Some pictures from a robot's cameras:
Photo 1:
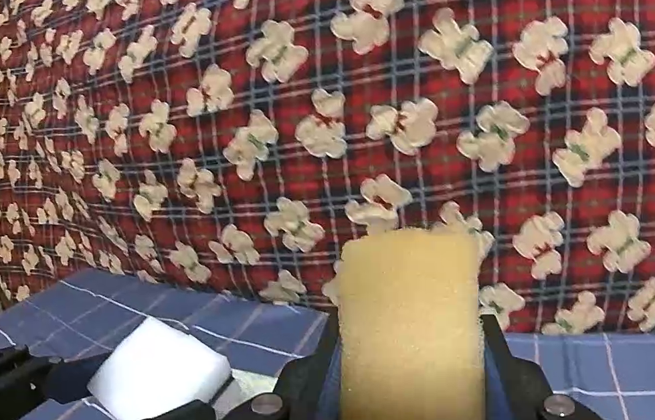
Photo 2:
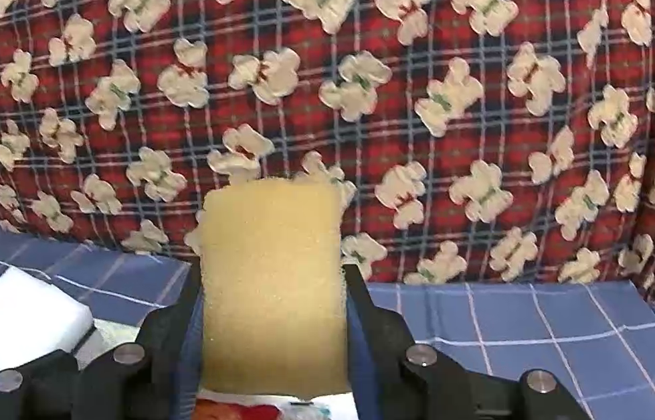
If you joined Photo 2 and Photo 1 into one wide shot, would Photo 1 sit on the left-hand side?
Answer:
yes
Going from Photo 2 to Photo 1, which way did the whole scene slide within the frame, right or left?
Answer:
right
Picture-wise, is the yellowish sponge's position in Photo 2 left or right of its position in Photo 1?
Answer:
left
